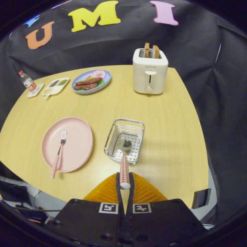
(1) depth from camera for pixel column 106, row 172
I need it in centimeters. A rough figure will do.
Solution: 29 centimeters.
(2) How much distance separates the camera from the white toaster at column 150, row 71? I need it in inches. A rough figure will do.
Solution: 13 inches.
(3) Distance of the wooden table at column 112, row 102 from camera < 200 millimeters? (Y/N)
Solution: N.
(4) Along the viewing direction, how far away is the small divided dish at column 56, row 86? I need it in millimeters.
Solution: 513 millimeters.
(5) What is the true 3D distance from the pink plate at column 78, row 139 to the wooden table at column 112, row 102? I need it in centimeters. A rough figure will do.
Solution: 21 centimeters.
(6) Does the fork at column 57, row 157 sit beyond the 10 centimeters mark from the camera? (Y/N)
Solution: Y.
